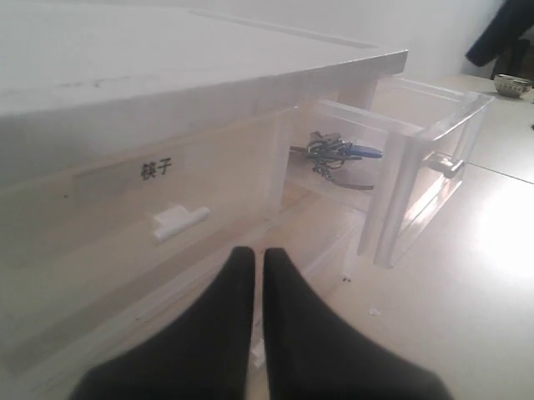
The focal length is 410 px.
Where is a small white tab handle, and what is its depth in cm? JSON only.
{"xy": [175, 220], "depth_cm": 22.1}
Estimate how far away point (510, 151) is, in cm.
88.4
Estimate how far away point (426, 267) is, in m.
0.469
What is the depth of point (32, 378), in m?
0.176
